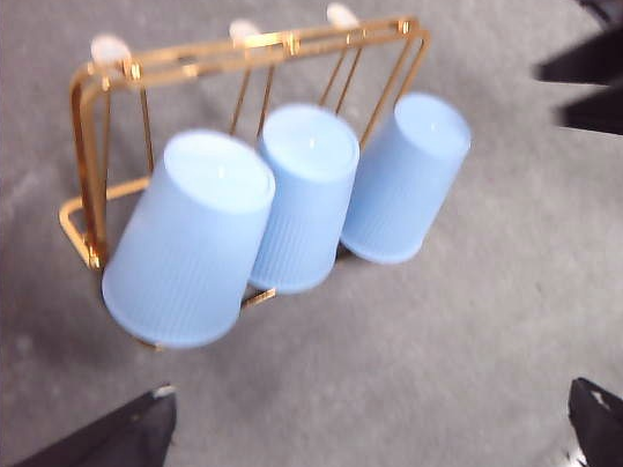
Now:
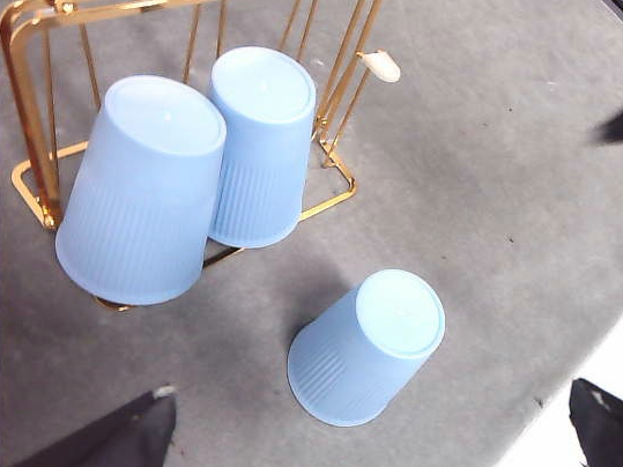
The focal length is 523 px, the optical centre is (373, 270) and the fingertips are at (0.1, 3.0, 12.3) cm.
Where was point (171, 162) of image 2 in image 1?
[221, 215]
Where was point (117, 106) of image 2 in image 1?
[175, 163]
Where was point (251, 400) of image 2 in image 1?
[280, 443]
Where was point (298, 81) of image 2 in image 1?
[344, 139]
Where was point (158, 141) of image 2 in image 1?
[211, 196]
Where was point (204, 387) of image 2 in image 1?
[234, 428]
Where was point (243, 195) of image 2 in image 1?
[284, 244]
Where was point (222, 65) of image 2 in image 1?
[274, 124]
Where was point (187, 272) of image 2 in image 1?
[226, 318]
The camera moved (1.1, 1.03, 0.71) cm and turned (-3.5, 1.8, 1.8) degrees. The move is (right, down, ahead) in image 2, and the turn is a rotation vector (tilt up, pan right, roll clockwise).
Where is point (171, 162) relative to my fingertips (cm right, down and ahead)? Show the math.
Match in image 1: (221, 215)
Lens distortion: small
Without the rotation = (221, 215) rotated by (3.5, -1.8, -1.8) degrees = (199, 187)
Disparity in x = 199 − 171 = 28 px
Pixels from centre = 199 − 373 = -174 px
Depth = (focal length × move right − pixels from centre × move ahead) / disparity = (523 × 1.1 − (-174) × 0.71) / 28 = (575.3 − (-123.54)) / 28 = 698.84 / 28 = 25.0 cm
Right of the camera = (x − centre x) × depth / focal length = (171 − 373) × 25.0 / 523 = -9.7 cm
Down from the camera = (y − centre y) × depth / focal length = (162 − 270) × 25.0 / 523 = -5.2 cm
Offset = (right, down, depth) − fingertips = (-9.7, -5.2, 25.0) − (0.1, 3.0, 12.3) = (-9.8, -8.2, 12.7) cm
Would the fingertips close on that exact spot? no
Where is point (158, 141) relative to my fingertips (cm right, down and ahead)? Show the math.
Match in image 1: (211, 196)
Lens distortion: small
Without the rotation = (211, 196) rotated by (3.5, -1.8, -1.8) degrees = (188, 168)
Disparity in x = 188 − 158 = 30 px
Pixels from centre = 188 − 373 = -185 px
Depth = (focal length × move right − pixels from centre × move ahead) / disparity = (523 × 1.1 − (-185) × 0.71) / 30 = (575.3 − (-131.35)) / 30 = 706.65 / 30 = 23.6 cm
Right of the camera = (x − centre x) × depth / focal length = (158 − 373) × 23.6 / 523 = -9.7 cm
Down from the camera = (y − centre y) × depth / focal length = (141 − 270) × 23.6 / 523 = -5.8 cm
Offset = (right, down, depth) − fingertips = (-9.7, -5.8, 23.6) − (0.1, 3.0, 12.3) = (-9.8, -8.8, 11.3) cm
Would the fingertips close on that exact spot? no
